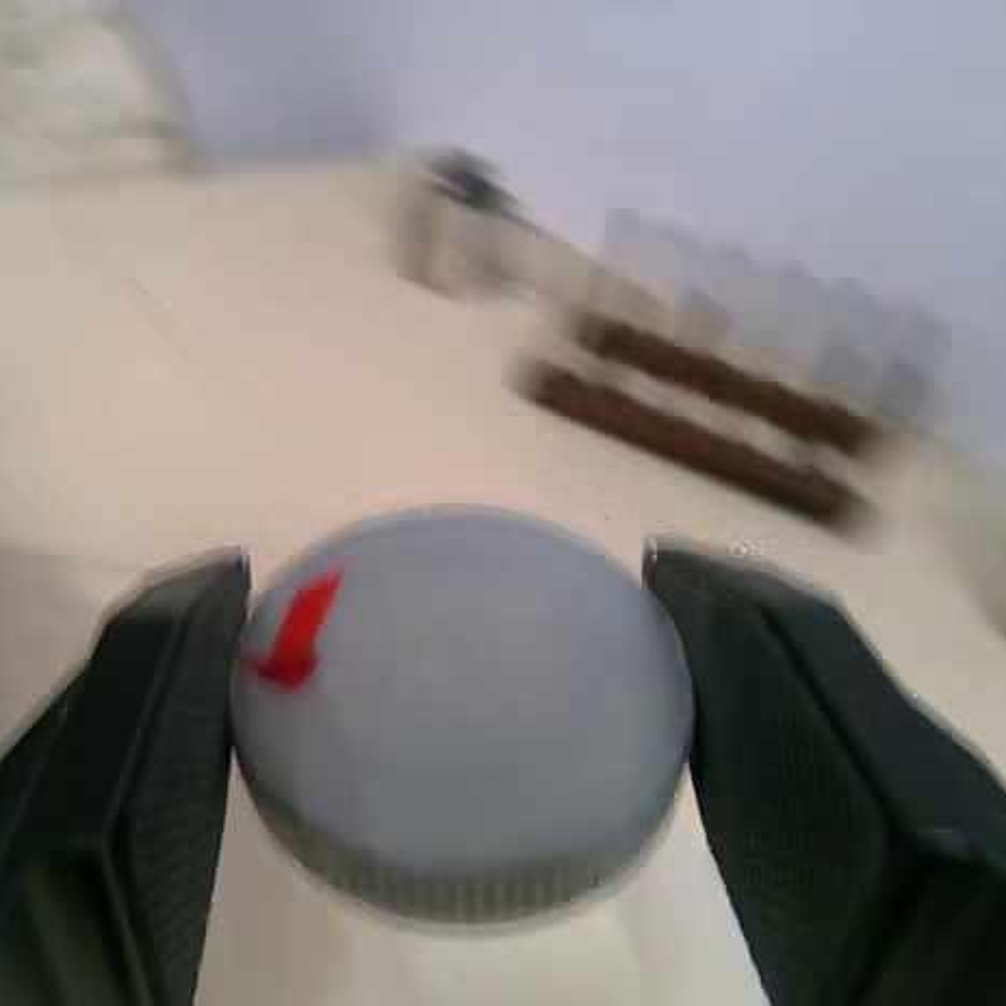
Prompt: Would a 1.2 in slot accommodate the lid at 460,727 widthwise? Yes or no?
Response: No

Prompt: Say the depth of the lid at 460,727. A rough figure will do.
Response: ~3 in

